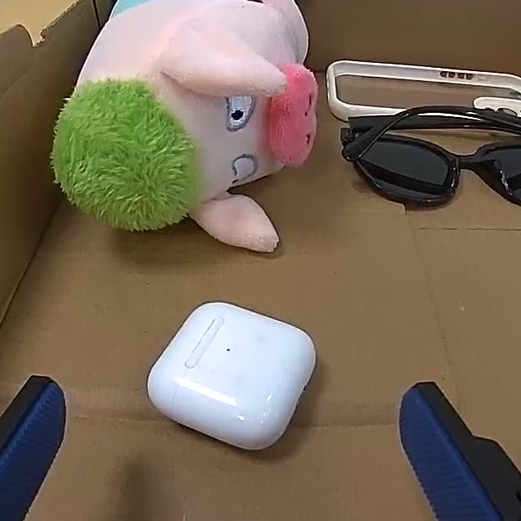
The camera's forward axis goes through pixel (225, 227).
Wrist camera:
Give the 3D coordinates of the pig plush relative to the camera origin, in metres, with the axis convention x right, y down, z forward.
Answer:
-0.017, -0.041, 0.168
